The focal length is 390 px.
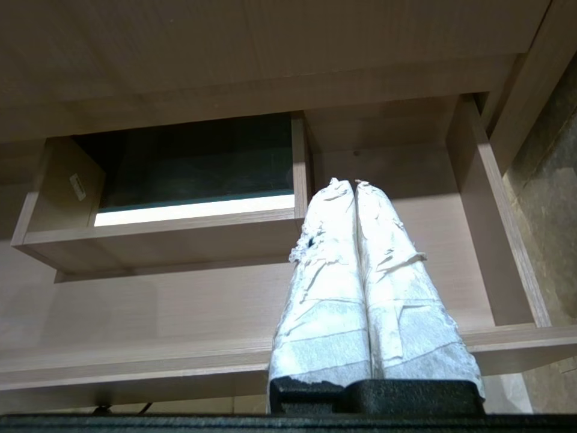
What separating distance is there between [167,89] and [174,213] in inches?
10.60

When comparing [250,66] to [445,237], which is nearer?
[250,66]

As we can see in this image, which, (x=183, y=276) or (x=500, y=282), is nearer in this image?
(x=500, y=282)

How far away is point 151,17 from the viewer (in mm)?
396

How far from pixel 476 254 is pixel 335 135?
11.01 inches

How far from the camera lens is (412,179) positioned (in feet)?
2.048

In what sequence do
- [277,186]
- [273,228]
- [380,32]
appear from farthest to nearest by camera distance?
[277,186] > [273,228] > [380,32]

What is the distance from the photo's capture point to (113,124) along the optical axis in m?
0.539

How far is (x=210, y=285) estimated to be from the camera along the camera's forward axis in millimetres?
590

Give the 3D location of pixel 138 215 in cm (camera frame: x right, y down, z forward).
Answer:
(-26.2, -0.2, 70.0)

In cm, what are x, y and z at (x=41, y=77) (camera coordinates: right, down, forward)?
(-27.9, -15.8, 46.0)

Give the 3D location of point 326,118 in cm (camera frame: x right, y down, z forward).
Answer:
(5.7, -14.6, 57.7)

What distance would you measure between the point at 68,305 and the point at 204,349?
227mm

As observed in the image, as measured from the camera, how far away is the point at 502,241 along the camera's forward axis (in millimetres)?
466

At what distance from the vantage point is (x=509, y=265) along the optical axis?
1.475ft

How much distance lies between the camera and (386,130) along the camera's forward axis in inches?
23.65

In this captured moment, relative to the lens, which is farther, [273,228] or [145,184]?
[145,184]

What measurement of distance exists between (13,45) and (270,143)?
0.407m

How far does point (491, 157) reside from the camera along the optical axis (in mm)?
501

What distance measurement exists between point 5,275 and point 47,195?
0.166m

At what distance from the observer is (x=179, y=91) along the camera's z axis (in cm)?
48.3

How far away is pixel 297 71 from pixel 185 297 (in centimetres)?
35.9

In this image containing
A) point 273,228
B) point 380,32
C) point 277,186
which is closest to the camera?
point 380,32
